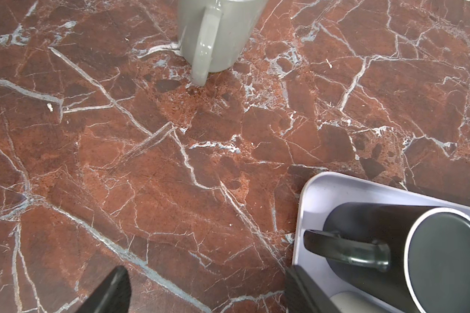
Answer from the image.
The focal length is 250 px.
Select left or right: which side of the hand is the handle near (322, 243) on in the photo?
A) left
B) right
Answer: B
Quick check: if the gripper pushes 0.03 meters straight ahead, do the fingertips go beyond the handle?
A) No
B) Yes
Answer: A
